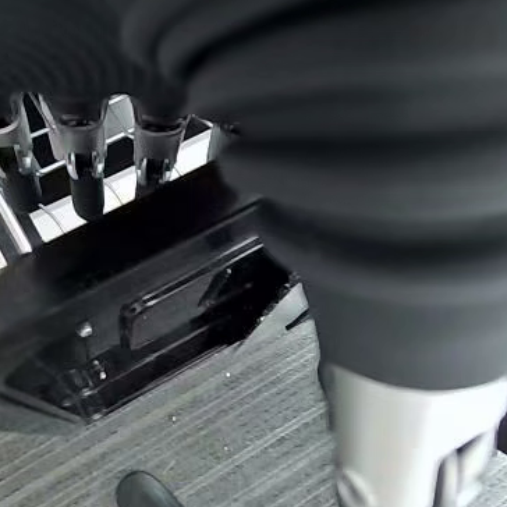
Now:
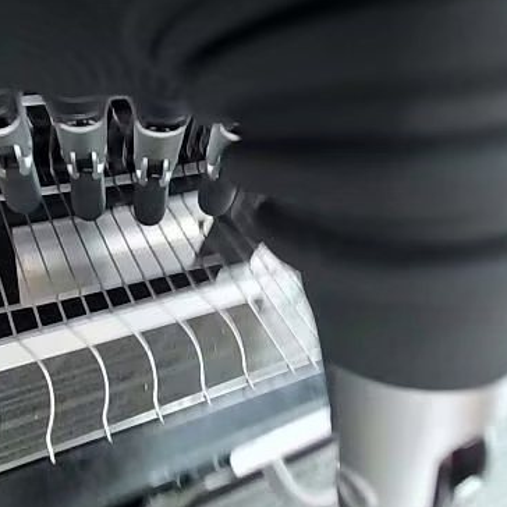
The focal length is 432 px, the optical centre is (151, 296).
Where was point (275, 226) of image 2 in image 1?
on the gripper
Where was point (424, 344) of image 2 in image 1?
on the gripper
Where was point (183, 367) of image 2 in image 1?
hidden
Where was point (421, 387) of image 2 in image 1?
on the gripper
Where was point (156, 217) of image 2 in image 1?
moved
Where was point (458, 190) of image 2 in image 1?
on the gripper
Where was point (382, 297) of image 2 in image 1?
on the gripper
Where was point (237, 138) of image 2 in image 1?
on the gripper
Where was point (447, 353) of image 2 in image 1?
on the gripper
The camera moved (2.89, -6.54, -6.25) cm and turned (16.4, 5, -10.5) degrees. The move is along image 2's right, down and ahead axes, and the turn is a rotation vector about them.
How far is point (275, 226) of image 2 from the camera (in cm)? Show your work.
Same point in image 1: it moves with the camera, so can't triangulate
Depth by eye ≈ 6.9 cm
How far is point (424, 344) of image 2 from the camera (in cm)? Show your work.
Same point in image 1: it moves with the camera, so can't triangulate
Depth by eye ≈ 6.3 cm
